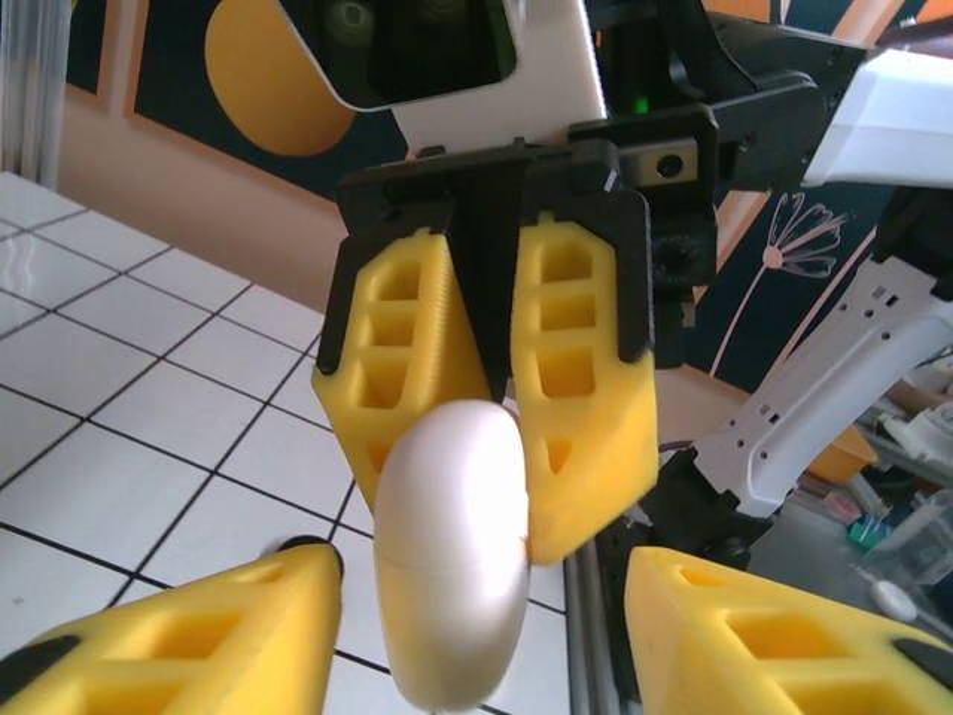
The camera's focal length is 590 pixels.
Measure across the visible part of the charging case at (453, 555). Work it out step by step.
Actual span: about 2.3 cm
Endpoints: (376, 557), (528, 554)
Span in the image = sqrt((528 - 376)^2 + (557 - 554)^2) = 152 px
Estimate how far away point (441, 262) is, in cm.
12.8
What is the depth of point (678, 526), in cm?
45.6
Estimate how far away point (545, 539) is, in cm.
9.8
